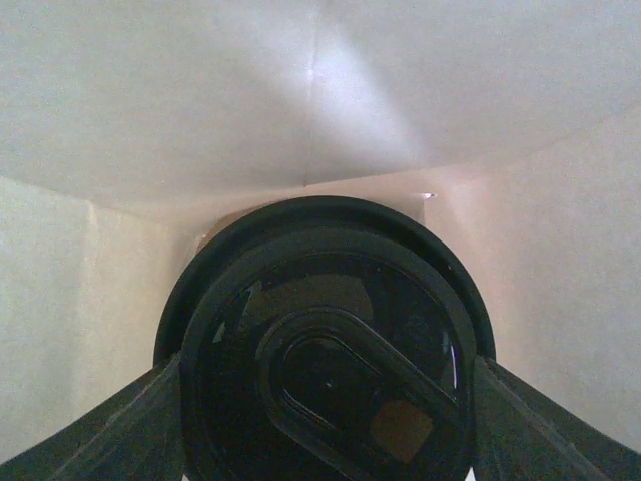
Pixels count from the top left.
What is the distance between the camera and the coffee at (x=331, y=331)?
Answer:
9.9 cm
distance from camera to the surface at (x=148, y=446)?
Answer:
8.0 cm
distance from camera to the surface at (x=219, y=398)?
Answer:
10.0 cm
